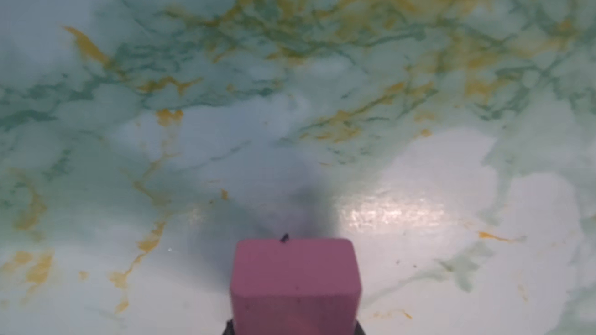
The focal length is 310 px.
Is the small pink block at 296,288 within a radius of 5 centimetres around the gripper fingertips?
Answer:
yes
